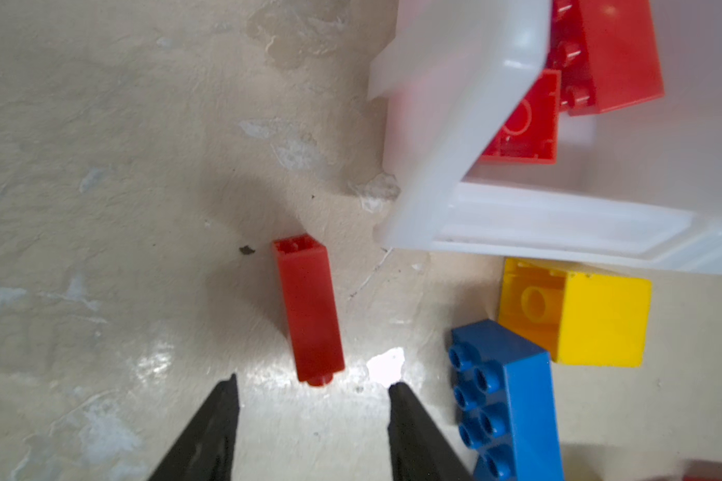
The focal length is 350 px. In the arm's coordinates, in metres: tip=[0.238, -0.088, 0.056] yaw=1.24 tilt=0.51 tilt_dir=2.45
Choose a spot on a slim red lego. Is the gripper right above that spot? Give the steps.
Slim red lego: at (309, 308)
Spot straight below the gripper: (304, 381)
Gap right in the picture ≈ 0.002 m
Gap up in the picture ≈ 0.022 m
Picture right, in the arm's axes = (cos(yaw), sin(yaw)) = (cos(1.24), sin(1.24)) = (0.325, 0.946)
Picture up, in the arm's axes = (-sin(yaw), cos(yaw)) = (-0.946, 0.325)
Move = gap right × picture right + gap up × picture up = 0.002 × (0.325, 0.946) + 0.022 × (-0.946, 0.325) = (-0.020, 0.009) m
New position = tip + move = (0.238, -0.088) + (-0.020, 0.009) = (0.218, -0.079) m
Distance to move = √((-0.020)² + 0.009²) = 0.022 m
Lined up (within 0.02 m)? 0.022 ≥ 0.02, so no
